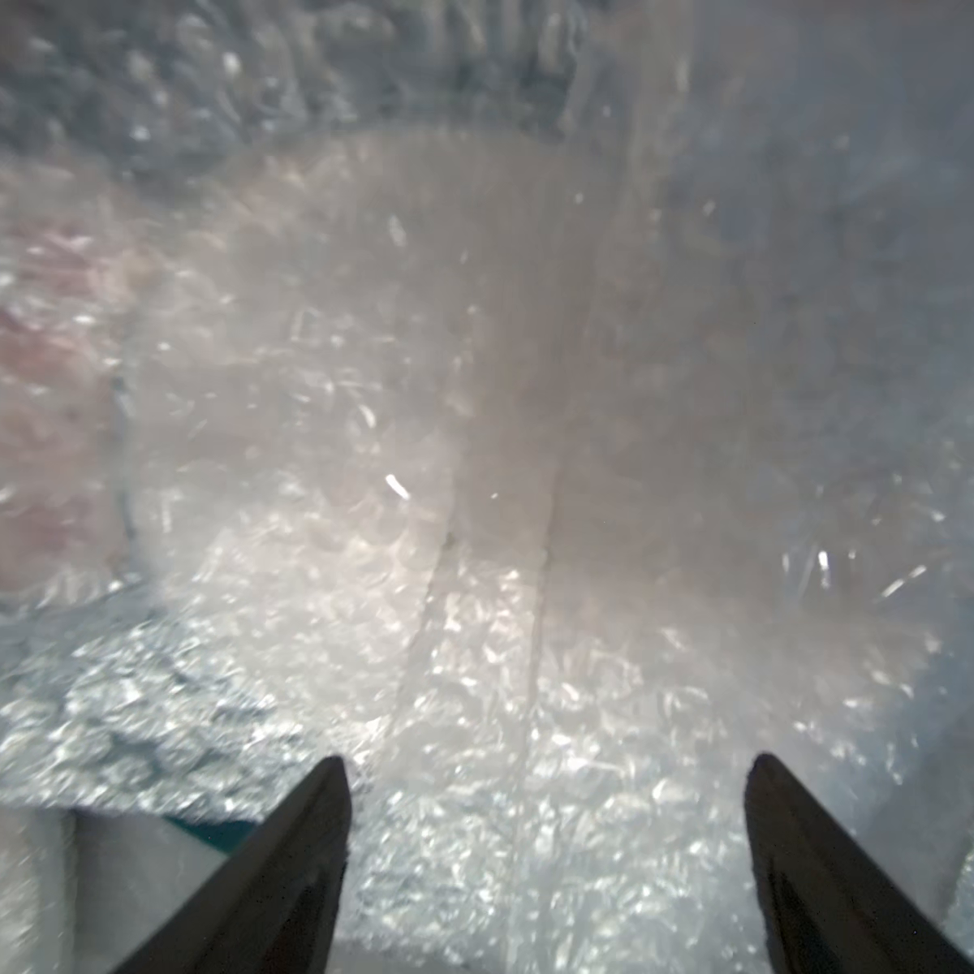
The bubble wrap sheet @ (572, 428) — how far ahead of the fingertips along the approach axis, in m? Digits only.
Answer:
0.058
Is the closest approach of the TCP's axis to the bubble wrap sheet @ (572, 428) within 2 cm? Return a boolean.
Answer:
False
